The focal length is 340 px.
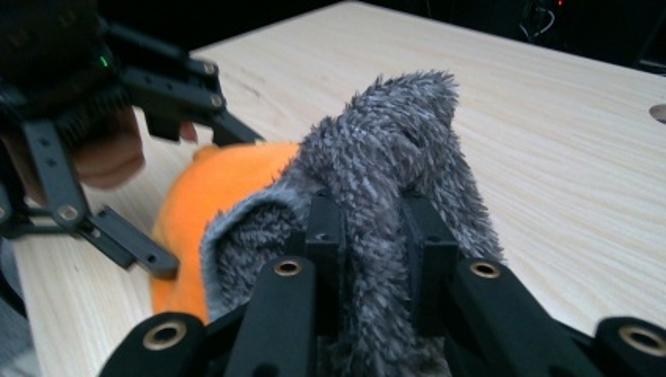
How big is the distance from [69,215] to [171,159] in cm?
20.6

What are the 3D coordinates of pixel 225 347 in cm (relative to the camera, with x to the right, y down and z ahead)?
(-2.1, 3.1, 6.6)

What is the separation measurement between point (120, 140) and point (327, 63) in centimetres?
33.3

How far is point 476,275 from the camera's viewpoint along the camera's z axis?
66mm

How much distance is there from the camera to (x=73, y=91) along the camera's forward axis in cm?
15.4

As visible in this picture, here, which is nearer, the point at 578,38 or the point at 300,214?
the point at 300,214

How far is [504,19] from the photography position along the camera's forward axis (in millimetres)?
1433

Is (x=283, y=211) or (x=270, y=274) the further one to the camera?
(x=283, y=211)

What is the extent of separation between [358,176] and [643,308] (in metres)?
0.215

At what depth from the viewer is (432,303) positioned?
7.4 centimetres

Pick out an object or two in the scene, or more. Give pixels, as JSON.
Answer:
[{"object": "orange ball", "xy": [212, 195]}]

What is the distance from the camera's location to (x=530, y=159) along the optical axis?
0.296 meters

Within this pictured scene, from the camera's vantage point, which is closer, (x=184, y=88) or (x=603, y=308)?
(x=184, y=88)

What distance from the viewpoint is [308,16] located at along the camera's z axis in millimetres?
629

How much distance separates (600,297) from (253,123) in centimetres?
32.6

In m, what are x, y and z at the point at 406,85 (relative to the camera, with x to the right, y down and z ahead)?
(0.021, -0.030, 0.098)

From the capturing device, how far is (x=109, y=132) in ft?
0.606

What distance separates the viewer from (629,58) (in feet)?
4.393
